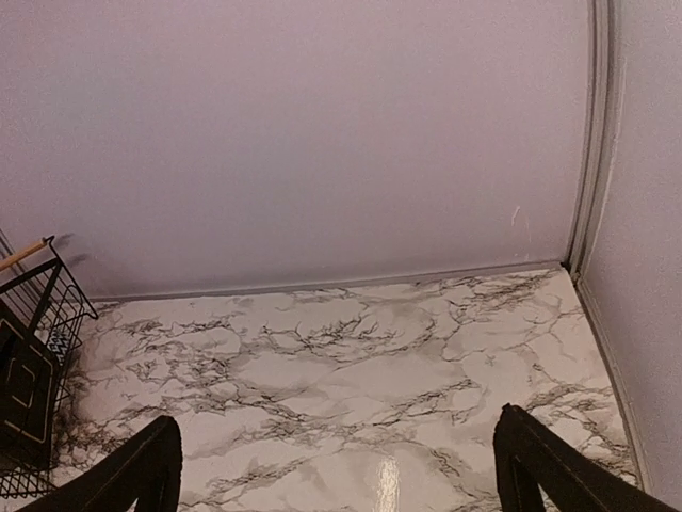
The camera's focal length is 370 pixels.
The Euclidean distance from the surface at [169, 198] to the surface at [299, 385] measures 34.0 centimetres.
Along the camera's viewing axis, the surface at [228, 365] is 49.6 centimetres out.
The surface at [517, 162] appears at a camera distance of 42.8 centimetres.
In this image, the depth of the surface at [421, 191] is roughly 47.7 centimetres.
Measured from the camera, the farther of the surface at [471, 57] and the surface at [299, 385] is the surface at [299, 385].
